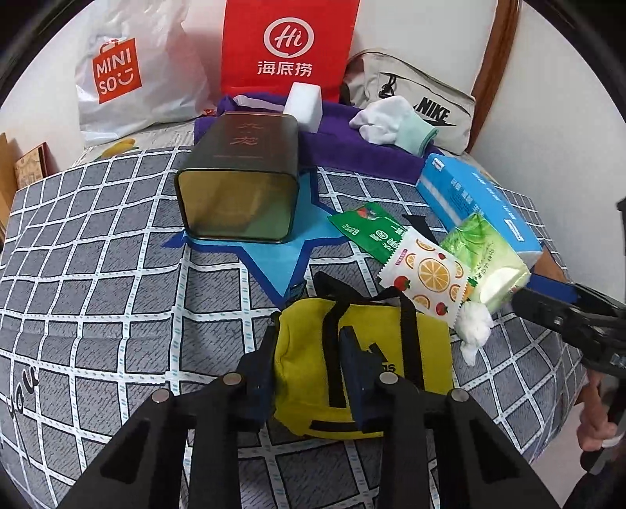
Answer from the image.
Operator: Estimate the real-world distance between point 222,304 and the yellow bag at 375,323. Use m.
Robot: 0.091 m
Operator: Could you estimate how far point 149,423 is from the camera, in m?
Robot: 0.049 m
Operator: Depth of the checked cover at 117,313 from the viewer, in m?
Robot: 0.118 m
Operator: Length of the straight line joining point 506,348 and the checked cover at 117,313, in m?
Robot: 0.305 m
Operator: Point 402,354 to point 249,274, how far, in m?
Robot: 0.107 m
